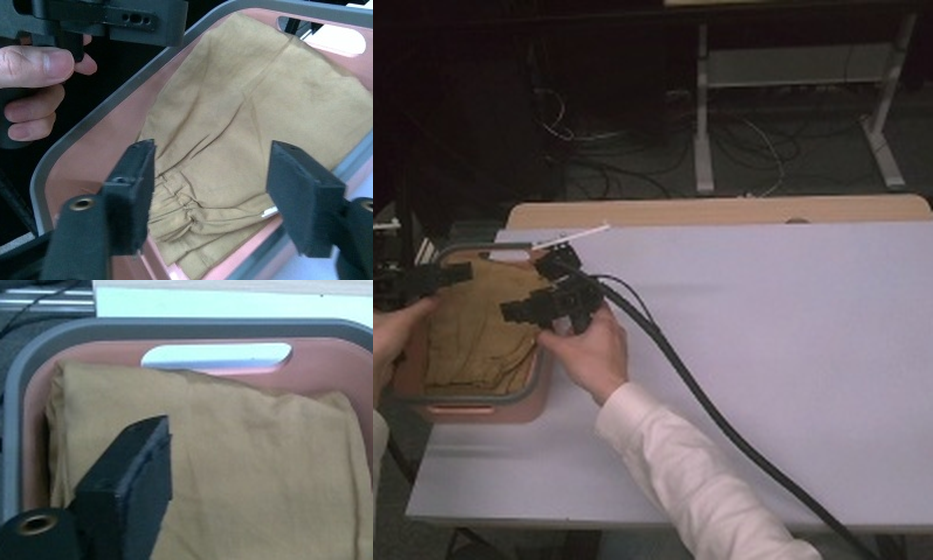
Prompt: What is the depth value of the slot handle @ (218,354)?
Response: Approximately 237 mm.

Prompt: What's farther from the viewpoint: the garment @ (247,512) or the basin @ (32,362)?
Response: The garment.

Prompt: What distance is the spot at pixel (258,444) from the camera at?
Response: Approximately 225 mm.

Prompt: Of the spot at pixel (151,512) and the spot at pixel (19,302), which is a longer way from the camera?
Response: The spot at pixel (19,302).

